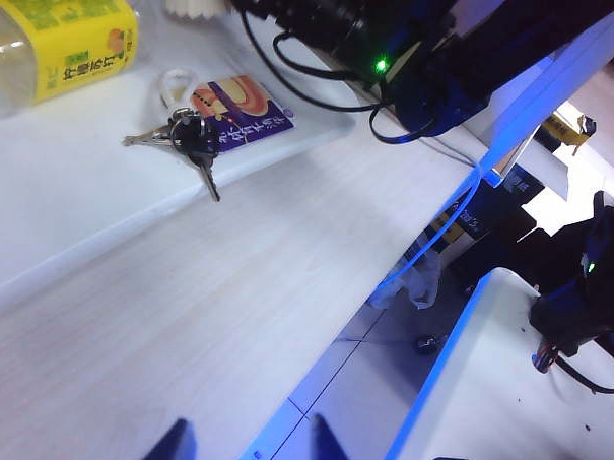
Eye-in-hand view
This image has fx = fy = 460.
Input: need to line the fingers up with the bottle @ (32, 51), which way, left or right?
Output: left
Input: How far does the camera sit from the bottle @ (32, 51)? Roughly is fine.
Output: about 27 centimeters
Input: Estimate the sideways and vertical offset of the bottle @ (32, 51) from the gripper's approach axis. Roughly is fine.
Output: left 15 centimeters and up 5 centimeters
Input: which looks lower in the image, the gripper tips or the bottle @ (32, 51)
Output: the gripper tips
